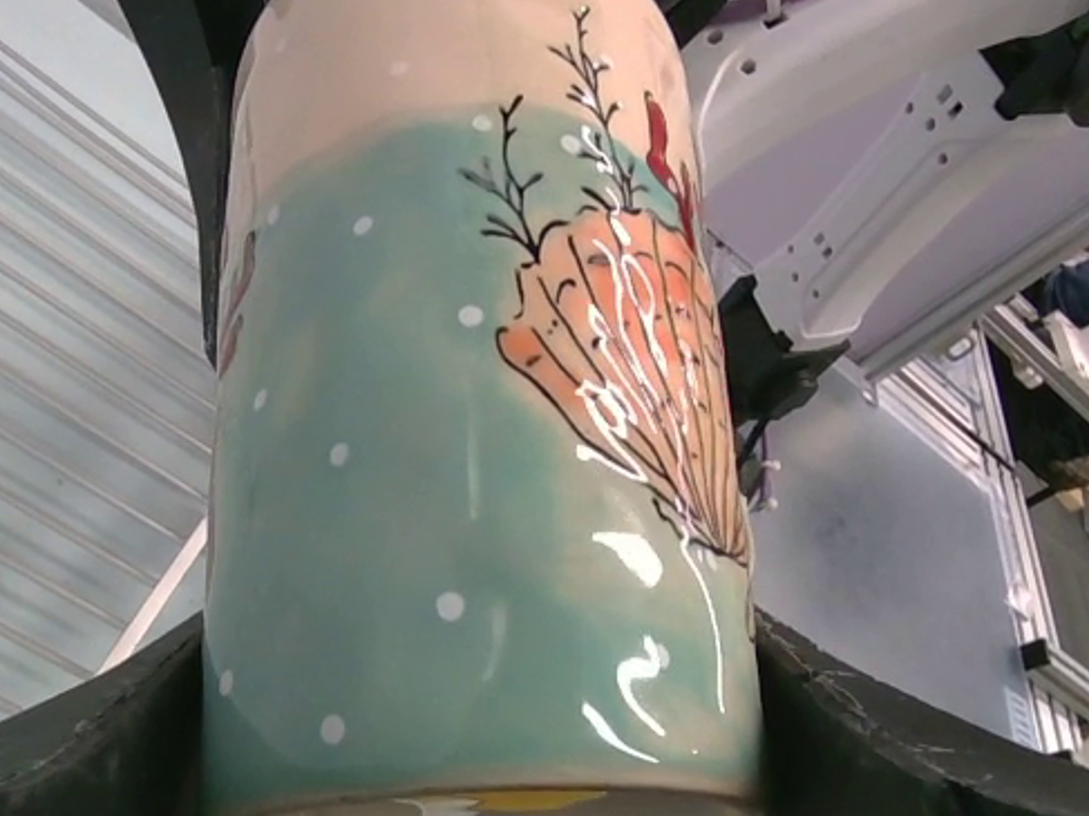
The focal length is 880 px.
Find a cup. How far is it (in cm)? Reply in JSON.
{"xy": [479, 660], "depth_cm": 9.8}
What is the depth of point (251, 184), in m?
0.141
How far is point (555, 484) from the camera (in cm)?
10.6
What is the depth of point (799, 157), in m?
0.821
